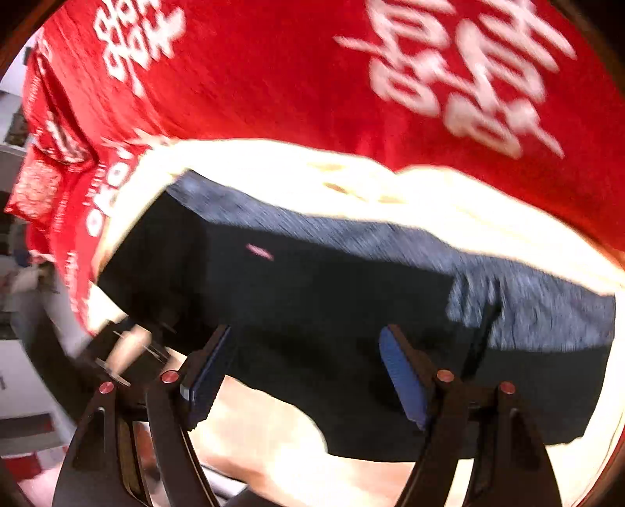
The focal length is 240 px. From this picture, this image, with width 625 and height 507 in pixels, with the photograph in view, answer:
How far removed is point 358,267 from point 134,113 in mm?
425

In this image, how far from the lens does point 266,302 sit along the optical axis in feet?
0.788

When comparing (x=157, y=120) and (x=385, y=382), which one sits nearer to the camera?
(x=385, y=382)

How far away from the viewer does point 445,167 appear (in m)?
0.198

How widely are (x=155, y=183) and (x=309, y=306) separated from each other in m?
0.341

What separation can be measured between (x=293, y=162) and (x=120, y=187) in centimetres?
42.1

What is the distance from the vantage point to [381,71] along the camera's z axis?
0.136 metres

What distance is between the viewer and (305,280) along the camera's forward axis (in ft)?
0.765

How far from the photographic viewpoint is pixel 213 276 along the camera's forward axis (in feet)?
0.875

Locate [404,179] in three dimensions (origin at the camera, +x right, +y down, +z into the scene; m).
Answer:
(0.100, -0.090, 0.226)

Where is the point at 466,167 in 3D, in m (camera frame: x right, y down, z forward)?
(0.152, -0.095, 0.181)

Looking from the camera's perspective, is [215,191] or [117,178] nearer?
[215,191]

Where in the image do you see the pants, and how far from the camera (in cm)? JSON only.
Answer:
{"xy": [313, 311], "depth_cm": 22.7}

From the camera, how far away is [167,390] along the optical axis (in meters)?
0.064

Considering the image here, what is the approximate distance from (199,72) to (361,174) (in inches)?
8.84

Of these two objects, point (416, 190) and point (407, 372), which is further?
point (416, 190)

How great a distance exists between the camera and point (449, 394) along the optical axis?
0.061 m

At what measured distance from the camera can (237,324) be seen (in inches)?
9.67
